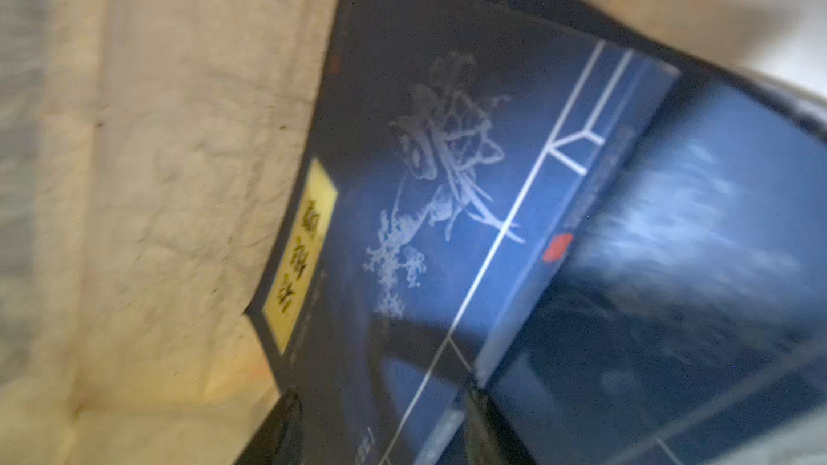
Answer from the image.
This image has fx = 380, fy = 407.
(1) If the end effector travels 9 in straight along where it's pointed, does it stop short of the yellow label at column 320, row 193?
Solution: Nope
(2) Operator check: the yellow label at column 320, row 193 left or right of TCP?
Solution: Should be left.
